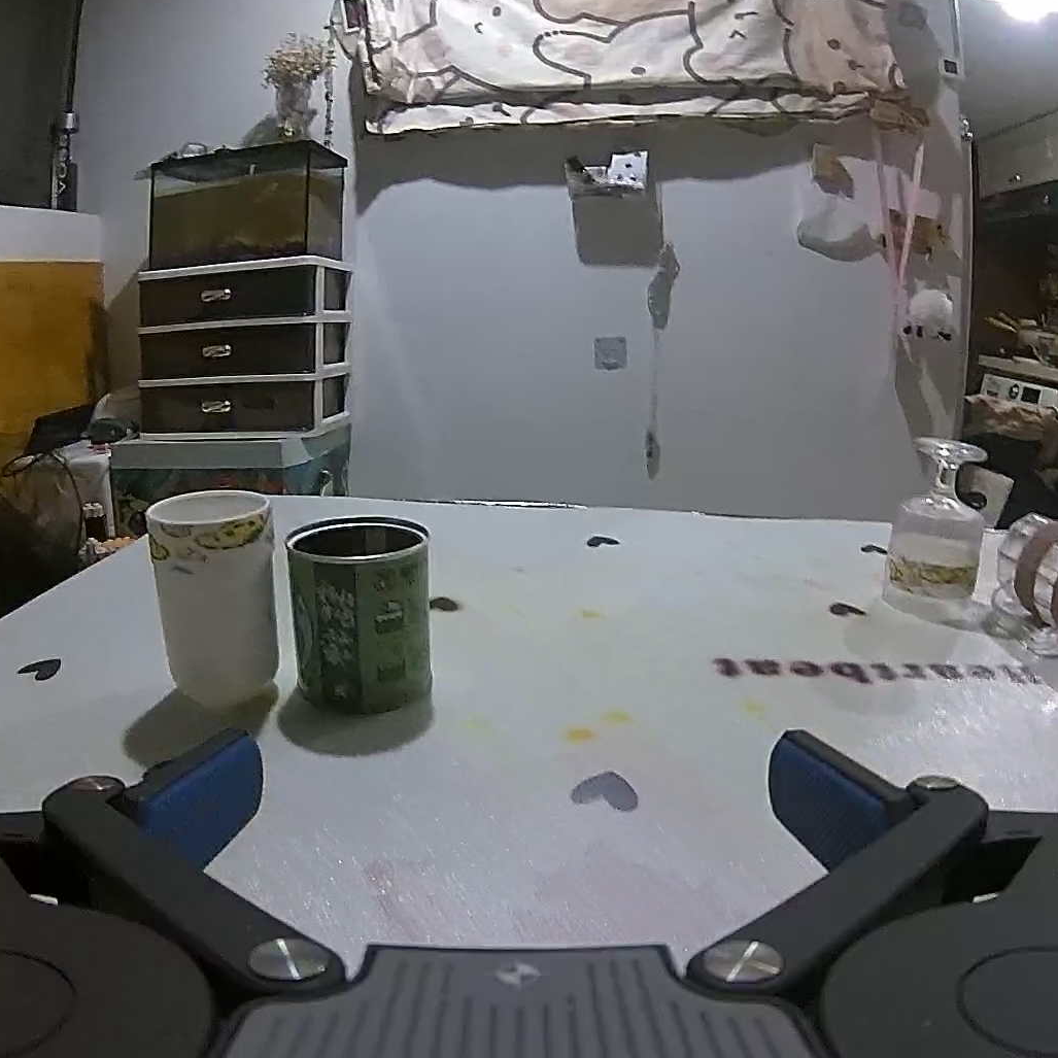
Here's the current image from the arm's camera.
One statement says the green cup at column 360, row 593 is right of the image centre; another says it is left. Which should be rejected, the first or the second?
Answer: the first
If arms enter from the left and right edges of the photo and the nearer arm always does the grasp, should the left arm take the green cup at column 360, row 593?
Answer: yes
